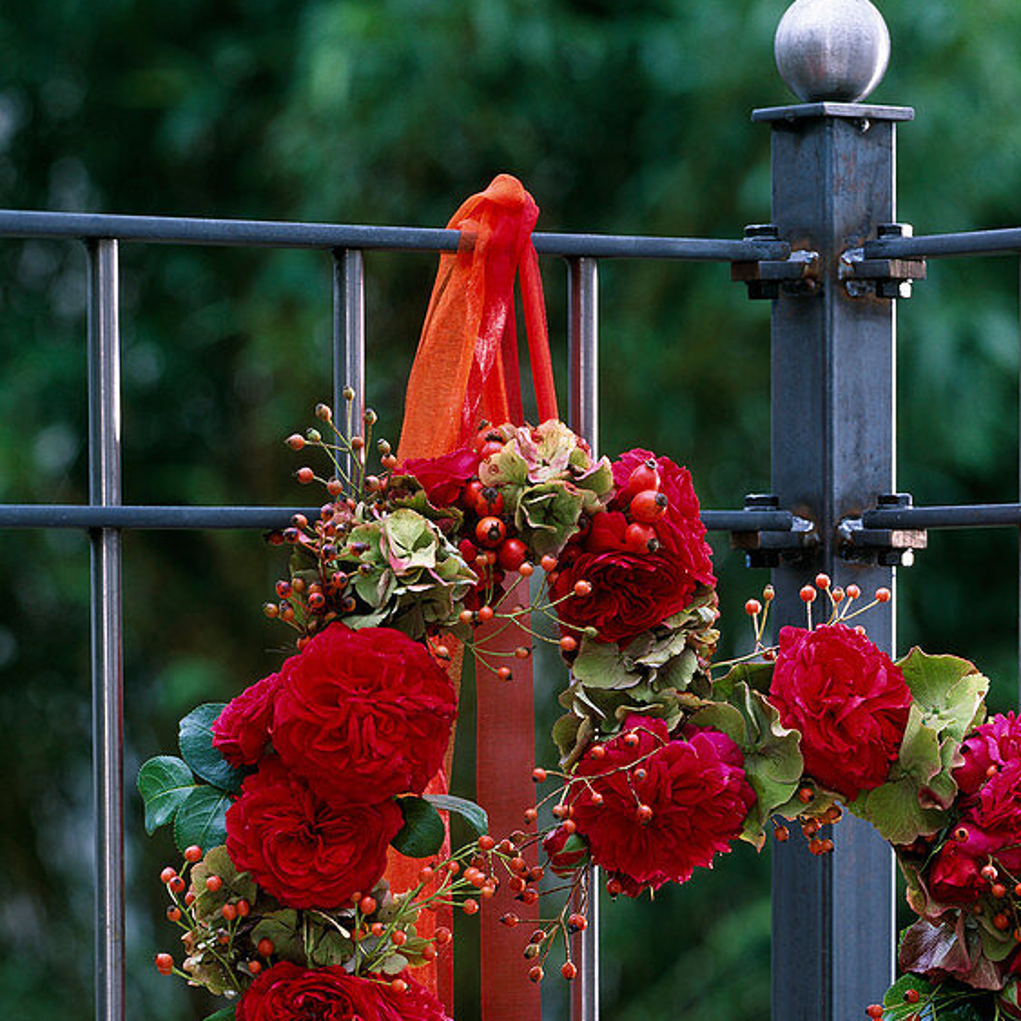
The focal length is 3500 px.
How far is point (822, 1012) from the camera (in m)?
1.64
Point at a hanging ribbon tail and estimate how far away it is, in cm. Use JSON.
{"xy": [506, 787], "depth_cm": 159.1}
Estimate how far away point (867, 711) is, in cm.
151.5
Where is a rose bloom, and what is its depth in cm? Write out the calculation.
Location: (632, 568)
Edges: (590, 632), (684, 468)
Apparent span = sqrt((684 - 590)**2 + (632 - 468)**2) = 189 px
True span ~ 8.1 cm
Distance = focal length * true span / apparent span = 3500 * 8.1 / 189 = 150.0 cm
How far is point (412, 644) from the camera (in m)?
1.45
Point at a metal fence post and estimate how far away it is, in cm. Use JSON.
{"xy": [862, 864], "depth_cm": 165.5}
